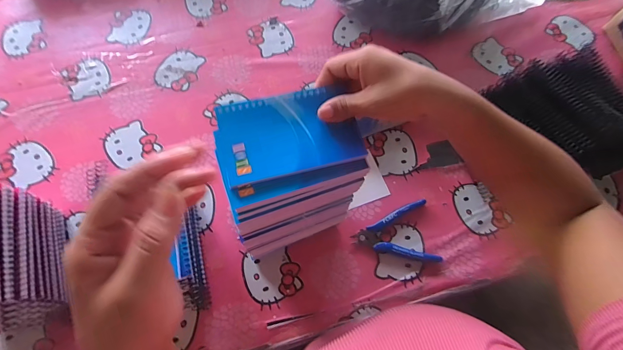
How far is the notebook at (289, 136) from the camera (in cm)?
30.5
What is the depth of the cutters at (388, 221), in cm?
45.2
